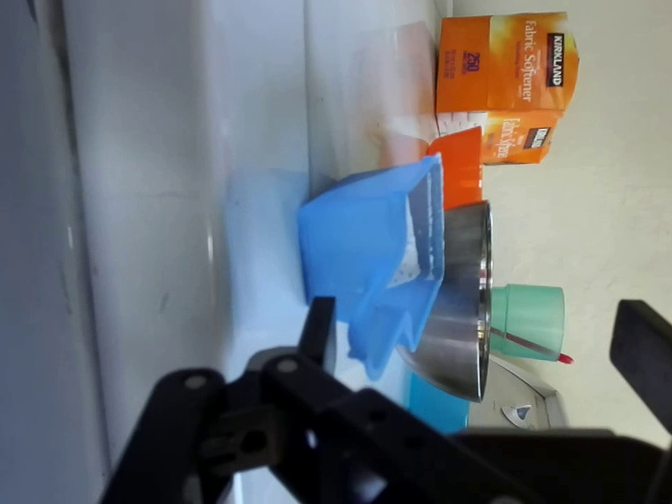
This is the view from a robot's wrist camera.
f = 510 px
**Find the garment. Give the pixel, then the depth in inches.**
can't see any garment

**Camera-to-short handle range?**
6.9 inches

**Tell me the distance from the camera to the spot at pixel [500, 329].**
21.8 inches

**Where along the depth axis is the spot at pixel [670, 201], counting from the camera?**
28.8 inches

